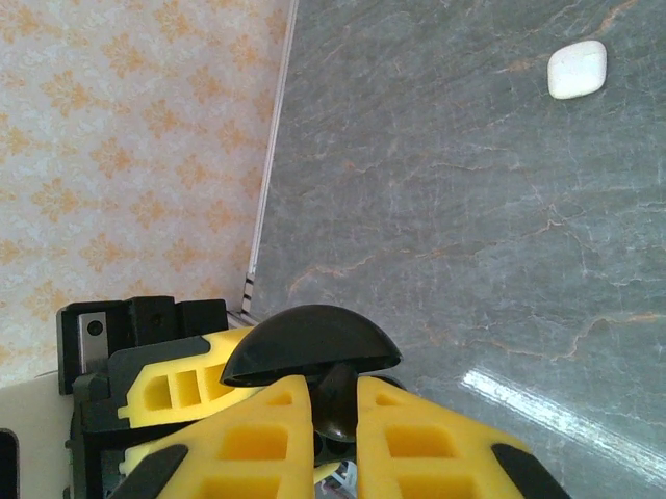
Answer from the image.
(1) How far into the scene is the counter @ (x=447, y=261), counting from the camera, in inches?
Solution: I'd estimate 17.8 in.
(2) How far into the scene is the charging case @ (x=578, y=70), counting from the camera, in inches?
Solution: I'd estimate 13.9 in.
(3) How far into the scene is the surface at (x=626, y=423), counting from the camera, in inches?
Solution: I'd estimate 13.3 in.
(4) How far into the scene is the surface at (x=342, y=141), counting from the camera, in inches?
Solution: I'd estimate 22.4 in.
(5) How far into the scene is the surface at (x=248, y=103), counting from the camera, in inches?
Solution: I'd estimate 28.4 in.
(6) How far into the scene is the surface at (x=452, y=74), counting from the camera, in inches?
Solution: I'd estimate 17.9 in.
